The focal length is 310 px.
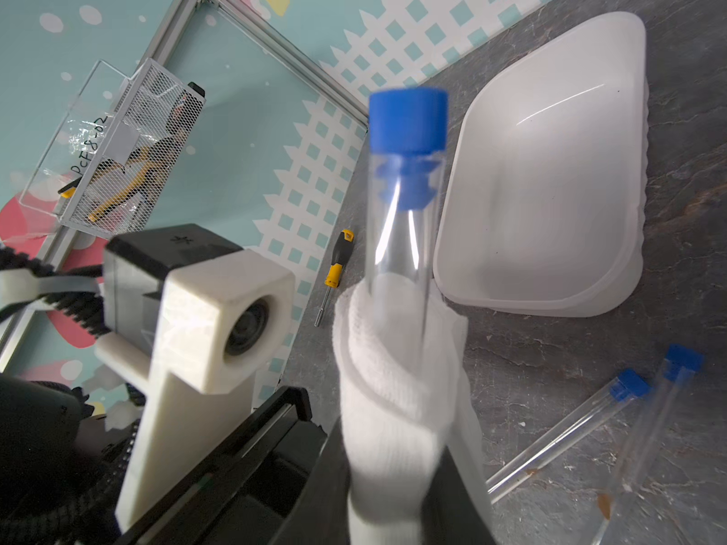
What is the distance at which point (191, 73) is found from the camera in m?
0.617

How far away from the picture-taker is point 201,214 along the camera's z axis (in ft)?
2.100

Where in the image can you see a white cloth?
(395, 401)

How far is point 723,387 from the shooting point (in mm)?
169

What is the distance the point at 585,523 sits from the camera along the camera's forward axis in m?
0.200

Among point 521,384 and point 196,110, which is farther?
point 196,110

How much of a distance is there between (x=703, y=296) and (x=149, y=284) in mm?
299

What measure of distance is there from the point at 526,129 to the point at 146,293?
39.2 centimetres

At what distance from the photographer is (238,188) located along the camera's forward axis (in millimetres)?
674

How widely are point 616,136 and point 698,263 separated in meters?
0.129

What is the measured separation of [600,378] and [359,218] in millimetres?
480

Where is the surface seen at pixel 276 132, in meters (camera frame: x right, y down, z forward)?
(-0.200, -0.302, 0.711)

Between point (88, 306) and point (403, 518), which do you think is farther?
point (88, 306)

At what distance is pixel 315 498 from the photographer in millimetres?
64

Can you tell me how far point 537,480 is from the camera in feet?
0.756

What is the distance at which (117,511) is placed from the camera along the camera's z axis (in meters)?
0.105

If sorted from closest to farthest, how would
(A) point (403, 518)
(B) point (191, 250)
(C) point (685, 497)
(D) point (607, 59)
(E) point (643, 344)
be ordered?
(A) point (403, 518), (B) point (191, 250), (C) point (685, 497), (E) point (643, 344), (D) point (607, 59)

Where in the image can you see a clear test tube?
[405,213]

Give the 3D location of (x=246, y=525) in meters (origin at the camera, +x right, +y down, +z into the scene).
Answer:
(-0.036, 0.074, 0.100)
